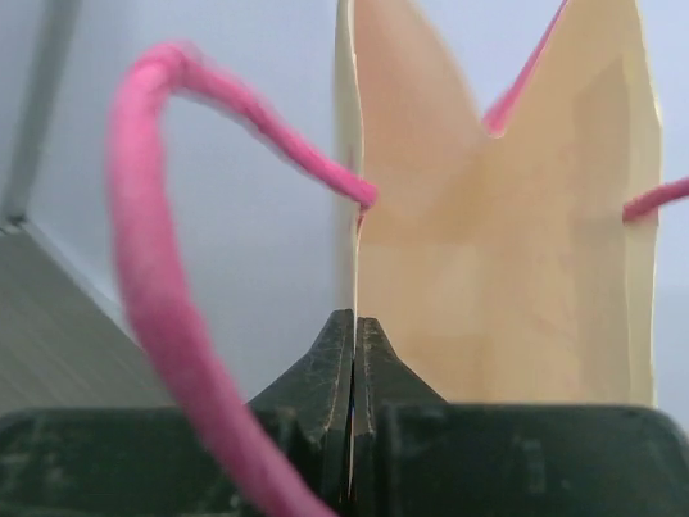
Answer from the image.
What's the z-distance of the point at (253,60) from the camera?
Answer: ~650 mm
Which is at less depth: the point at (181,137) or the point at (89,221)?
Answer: The point at (181,137)
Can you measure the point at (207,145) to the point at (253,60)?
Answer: ~137 mm
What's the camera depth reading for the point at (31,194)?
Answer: ~912 mm
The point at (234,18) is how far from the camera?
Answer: ~647 mm
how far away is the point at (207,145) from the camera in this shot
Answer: ~713 mm
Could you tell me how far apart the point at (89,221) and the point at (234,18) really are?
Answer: ~438 mm
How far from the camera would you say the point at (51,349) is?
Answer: ~775 mm
